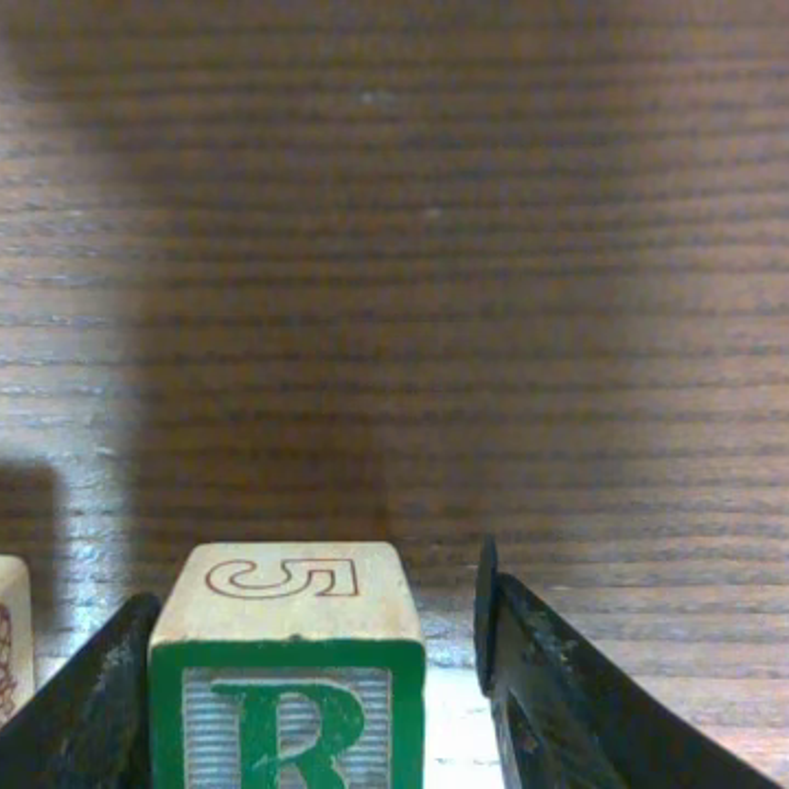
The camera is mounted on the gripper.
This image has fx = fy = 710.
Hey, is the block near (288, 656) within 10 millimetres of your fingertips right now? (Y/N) N
